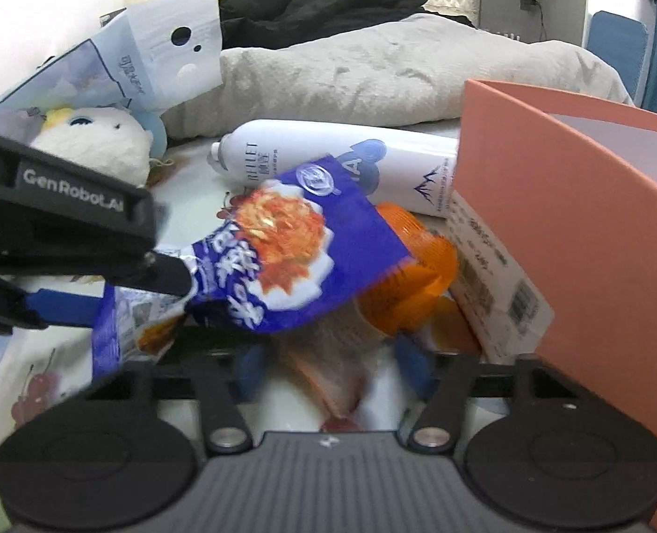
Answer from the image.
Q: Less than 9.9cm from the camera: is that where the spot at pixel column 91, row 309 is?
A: no
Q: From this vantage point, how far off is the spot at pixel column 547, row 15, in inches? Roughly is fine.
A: 49in
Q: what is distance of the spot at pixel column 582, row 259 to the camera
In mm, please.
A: 82mm
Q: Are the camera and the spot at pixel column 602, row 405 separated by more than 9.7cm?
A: no
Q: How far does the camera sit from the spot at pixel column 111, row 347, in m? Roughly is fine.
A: 0.15m
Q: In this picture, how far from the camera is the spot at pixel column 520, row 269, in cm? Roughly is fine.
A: 12cm
